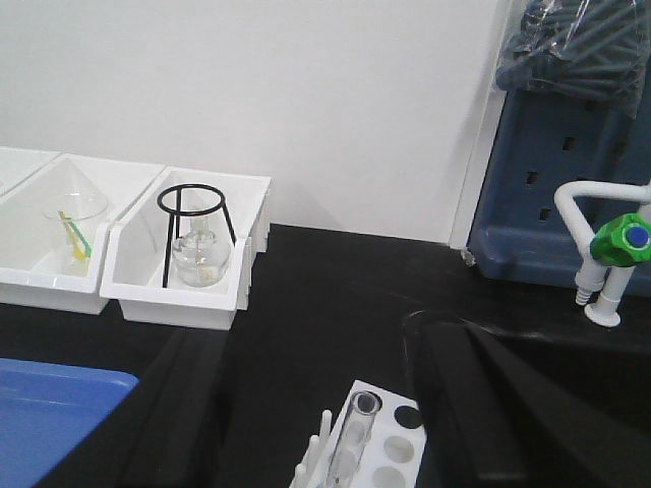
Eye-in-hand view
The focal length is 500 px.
The point at (605,66) is how far from the camera?
Somewhere near 59.1 cm.
What's the range from the camera to the point at (428,198)?
It's roughly 78.9 cm from the lens.
Who's closer to the camera, the point at (288,451) or the point at (533,287)?
The point at (288,451) is nearer the lens.
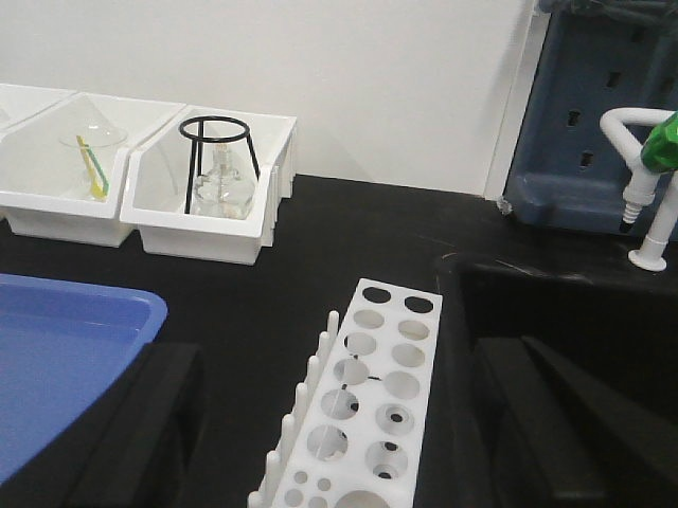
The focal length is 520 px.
The point at (631,38) is how far from the camera?
Somewhere near 65.7 cm.
What's the range from the camera to the point at (67,322)?
It's roughly 49.6 cm from the lens.
Who's closer to the camera, the point at (216,195) or the point at (199,51)?
The point at (216,195) is nearer the lens.
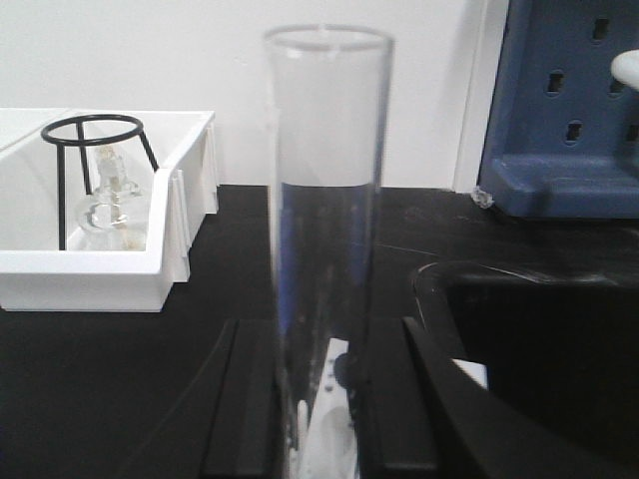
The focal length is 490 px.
The point at (186,224) is how far from the camera?
Somewhere near 43.0 cm.
What's the range from the camera to the point at (376,16)?
It's roughly 54.5 cm from the lens.
Who's closer to the camera, the point at (241,223) or the point at (526,302)?
The point at (526,302) is nearer the lens.
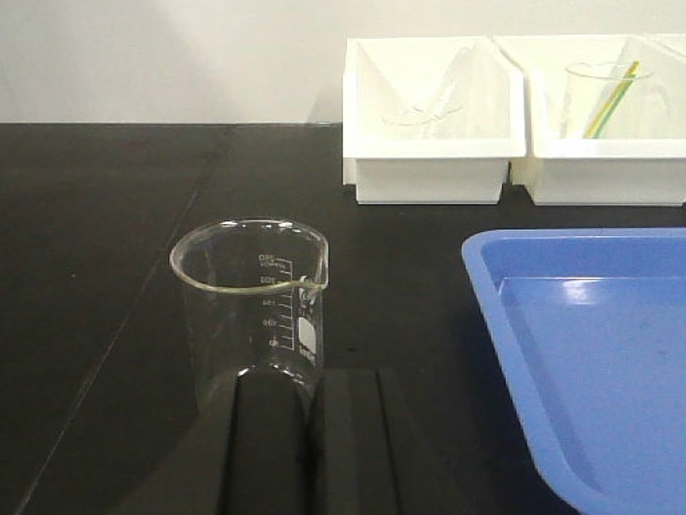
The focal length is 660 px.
The point at (227,312) is how far from the camera?
Somewhere near 30.4 cm.
What's the range from the camera to the point at (481,288)?
It's roughly 41.8 cm from the lens.
Who's closer to the camera, the point at (661,242) or the point at (411,498)?
The point at (411,498) is nearer the lens.
